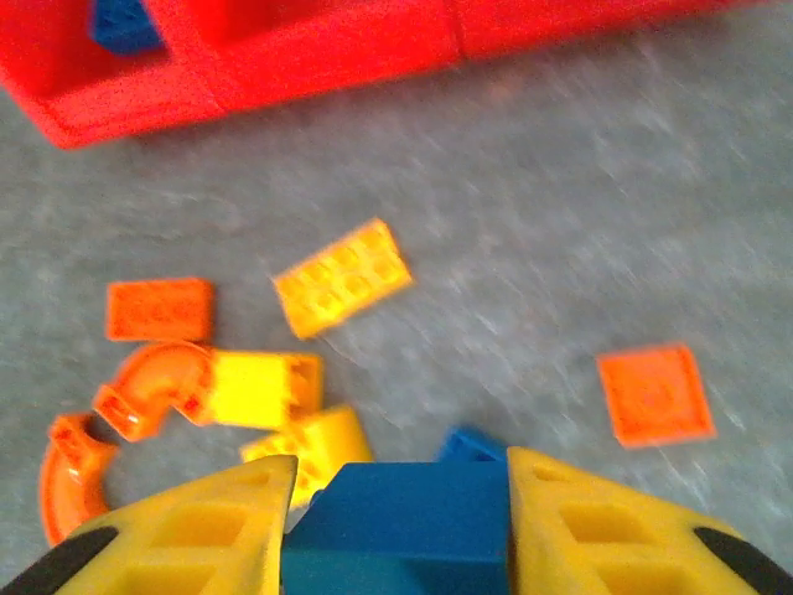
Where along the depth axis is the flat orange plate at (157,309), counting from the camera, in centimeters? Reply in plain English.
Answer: Relative to the camera, the flat orange plate at (157,309) sits at a depth of 26.4 cm.
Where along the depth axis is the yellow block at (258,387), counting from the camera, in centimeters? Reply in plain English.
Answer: Relative to the camera, the yellow block at (258,387) sits at a depth of 21.4 cm.
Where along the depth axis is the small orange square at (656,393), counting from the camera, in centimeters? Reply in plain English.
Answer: Relative to the camera, the small orange square at (656,393) sits at a depth of 18.0 cm.
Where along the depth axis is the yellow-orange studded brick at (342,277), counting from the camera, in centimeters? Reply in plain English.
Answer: Relative to the camera, the yellow-orange studded brick at (342,277) sits at a depth of 23.0 cm.
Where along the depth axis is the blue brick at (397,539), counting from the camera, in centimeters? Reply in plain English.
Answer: Relative to the camera, the blue brick at (397,539) sits at a depth of 7.8 cm.
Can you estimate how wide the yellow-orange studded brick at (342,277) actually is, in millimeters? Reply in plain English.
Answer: The real-world width of the yellow-orange studded brick at (342,277) is close to 34 mm.
